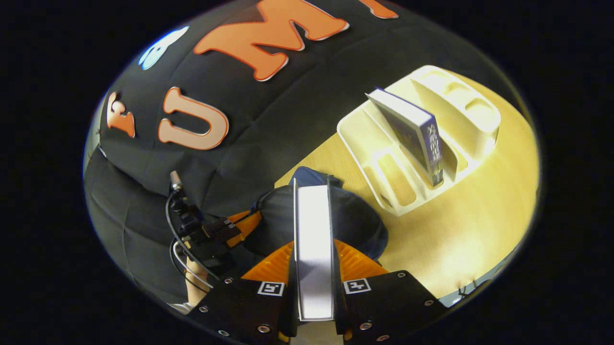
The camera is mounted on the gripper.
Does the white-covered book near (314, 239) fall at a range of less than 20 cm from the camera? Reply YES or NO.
YES
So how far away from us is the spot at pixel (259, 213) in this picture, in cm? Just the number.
31.0
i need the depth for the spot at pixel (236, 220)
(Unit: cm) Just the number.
26.9
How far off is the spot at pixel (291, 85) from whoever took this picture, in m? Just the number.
0.383
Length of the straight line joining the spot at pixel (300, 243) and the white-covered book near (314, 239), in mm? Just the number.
12
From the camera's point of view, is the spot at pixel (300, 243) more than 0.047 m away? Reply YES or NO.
YES
